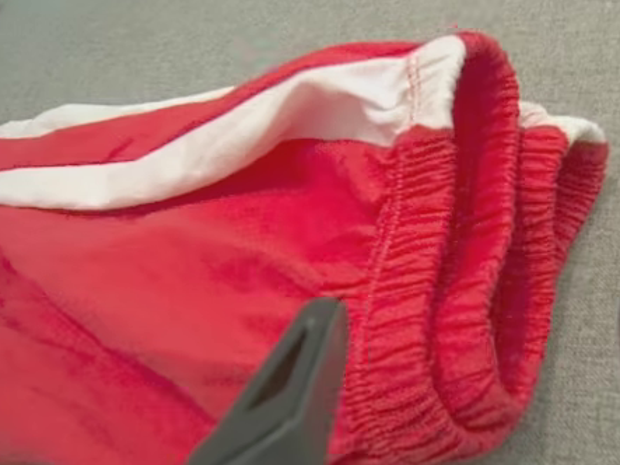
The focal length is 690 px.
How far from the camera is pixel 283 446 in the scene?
8.4cm

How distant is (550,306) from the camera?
0.527ft

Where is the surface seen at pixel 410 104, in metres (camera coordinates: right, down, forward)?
(0.023, -0.029, 0.157)

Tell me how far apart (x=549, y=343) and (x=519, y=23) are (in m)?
0.143

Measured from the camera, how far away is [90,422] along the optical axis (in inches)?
8.18

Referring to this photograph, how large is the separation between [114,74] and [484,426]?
29.9cm

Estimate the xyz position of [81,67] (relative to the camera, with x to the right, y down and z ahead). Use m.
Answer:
(-0.118, -0.087, 0.401)

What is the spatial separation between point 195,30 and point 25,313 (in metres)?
0.193

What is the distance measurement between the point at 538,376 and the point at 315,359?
0.303 feet

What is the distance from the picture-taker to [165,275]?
0.653ft

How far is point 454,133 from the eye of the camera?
15.3 centimetres

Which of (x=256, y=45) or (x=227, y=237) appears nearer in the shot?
(x=227, y=237)

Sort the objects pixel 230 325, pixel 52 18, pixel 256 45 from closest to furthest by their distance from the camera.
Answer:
pixel 230 325 → pixel 256 45 → pixel 52 18

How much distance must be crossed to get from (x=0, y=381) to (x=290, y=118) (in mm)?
120

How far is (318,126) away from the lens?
0.187 m

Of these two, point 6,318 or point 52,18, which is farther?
point 52,18

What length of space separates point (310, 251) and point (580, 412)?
7.8 centimetres

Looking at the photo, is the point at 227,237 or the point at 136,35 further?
the point at 136,35

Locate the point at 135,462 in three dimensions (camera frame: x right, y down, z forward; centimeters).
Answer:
(-4.6, 6.3, 19.7)

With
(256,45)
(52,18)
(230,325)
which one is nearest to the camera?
(230,325)

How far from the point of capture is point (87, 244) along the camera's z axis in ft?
0.718

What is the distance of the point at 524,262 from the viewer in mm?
162

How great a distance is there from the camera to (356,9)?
322 millimetres
